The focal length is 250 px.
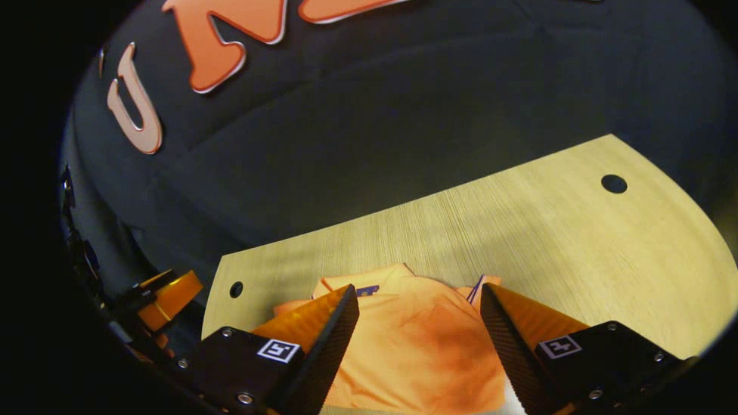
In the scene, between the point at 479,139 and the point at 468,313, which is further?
the point at 479,139

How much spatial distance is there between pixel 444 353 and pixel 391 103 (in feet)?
1.230

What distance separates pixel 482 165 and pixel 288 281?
17.46 inches

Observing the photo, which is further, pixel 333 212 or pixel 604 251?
pixel 333 212

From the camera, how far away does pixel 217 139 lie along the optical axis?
349 millimetres

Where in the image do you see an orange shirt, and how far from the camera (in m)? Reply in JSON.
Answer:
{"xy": [411, 349], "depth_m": 0.253}

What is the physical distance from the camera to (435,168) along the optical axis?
408mm

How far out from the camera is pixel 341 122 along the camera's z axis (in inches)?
13.22

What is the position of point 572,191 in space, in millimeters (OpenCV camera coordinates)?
(338, -24, 303)

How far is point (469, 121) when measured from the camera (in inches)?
12.99

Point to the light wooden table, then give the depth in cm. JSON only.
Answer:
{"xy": [571, 236], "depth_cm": 25.7}

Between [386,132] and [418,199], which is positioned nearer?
[386,132]

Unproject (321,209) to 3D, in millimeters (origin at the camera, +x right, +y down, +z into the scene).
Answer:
(-96, 6, 485)

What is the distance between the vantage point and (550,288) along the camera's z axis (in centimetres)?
22.7

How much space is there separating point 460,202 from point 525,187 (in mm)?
122

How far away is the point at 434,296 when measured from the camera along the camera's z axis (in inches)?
11.64

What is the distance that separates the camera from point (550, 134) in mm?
338

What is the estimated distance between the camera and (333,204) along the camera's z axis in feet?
1.554

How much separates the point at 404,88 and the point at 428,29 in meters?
0.102
